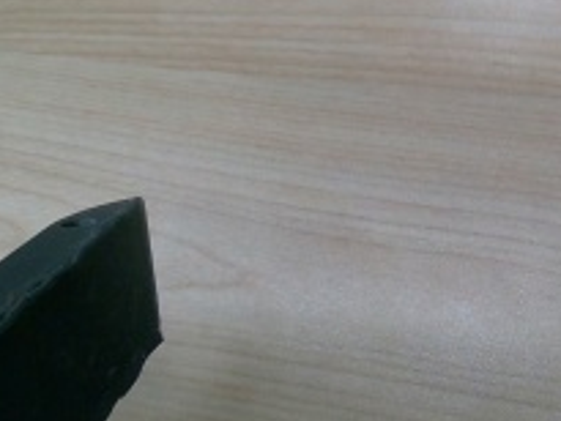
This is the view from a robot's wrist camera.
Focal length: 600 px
Q: Of the spot at pixel (190, 77) and the spot at pixel (439, 209), which sits deeper in the scene?
A: The spot at pixel (190, 77)
Q: What distance is the spot at pixel (321, 198) from the camera at?
A: 5.0 inches
Q: Can you tell me which is farther away, the spot at pixel (217, 370) or the spot at pixel (173, 4)?
A: The spot at pixel (173, 4)
